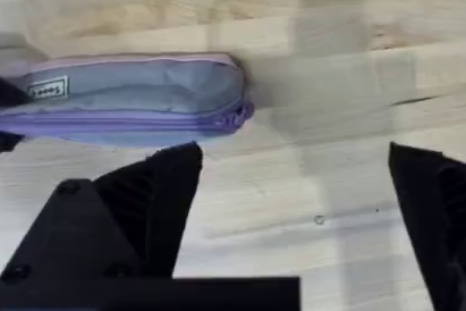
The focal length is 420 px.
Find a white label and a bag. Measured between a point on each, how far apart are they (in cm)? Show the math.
White label: pixel (52, 89), depth ≈ 34.2 cm
Bag: pixel (145, 100), depth ≈ 32.3 cm
Offset across the image ≈ 8.4 cm
Depth offset = 34.2 − 32.3 = 1.9 cm
Total distance = √(offset across the image² + depth offset²) = √(8.4² + 1.9²) = 8.6 cm
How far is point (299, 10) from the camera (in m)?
0.409
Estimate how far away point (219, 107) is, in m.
0.339
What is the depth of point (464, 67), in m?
0.440
